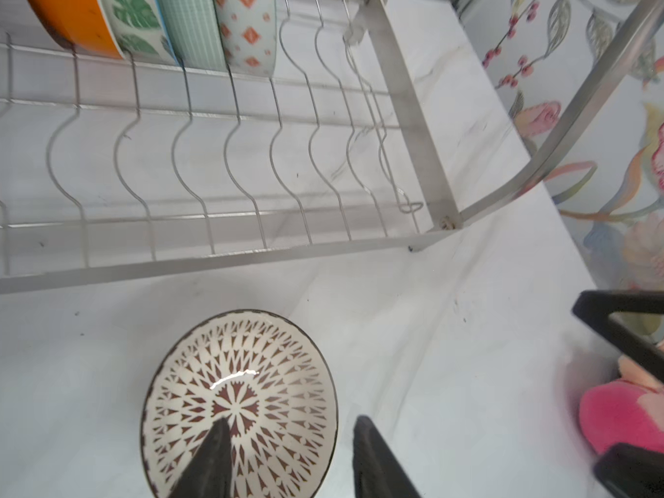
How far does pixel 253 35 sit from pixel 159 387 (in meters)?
0.23

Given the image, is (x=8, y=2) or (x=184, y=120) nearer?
(x=8, y=2)

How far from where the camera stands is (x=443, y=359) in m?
0.34

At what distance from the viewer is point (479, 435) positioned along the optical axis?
332 mm

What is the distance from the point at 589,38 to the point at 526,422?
51.0cm

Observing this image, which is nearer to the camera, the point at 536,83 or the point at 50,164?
the point at 50,164

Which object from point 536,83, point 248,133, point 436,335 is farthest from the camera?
point 536,83

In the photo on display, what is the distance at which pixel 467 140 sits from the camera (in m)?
0.48

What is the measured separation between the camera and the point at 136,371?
0.695ft

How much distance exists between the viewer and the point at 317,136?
0.35 m

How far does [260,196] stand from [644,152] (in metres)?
0.54

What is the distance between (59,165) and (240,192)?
13.6 centimetres

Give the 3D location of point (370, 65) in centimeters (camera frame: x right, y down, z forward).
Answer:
(4.7, -22.0, 43.2)

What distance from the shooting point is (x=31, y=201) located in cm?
20.8

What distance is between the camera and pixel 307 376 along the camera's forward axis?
228 mm

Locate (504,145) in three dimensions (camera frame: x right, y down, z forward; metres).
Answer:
(0.251, -0.142, 0.519)

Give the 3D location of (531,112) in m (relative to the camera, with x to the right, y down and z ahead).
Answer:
(0.333, -0.216, 0.601)

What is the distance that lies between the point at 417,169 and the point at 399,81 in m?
0.09

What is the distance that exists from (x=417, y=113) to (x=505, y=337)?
0.816ft

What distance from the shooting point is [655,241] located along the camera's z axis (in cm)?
51.4

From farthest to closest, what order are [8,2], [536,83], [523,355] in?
1. [536,83]
2. [523,355]
3. [8,2]

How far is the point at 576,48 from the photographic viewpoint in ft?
1.76

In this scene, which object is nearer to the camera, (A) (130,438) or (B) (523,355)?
(A) (130,438)
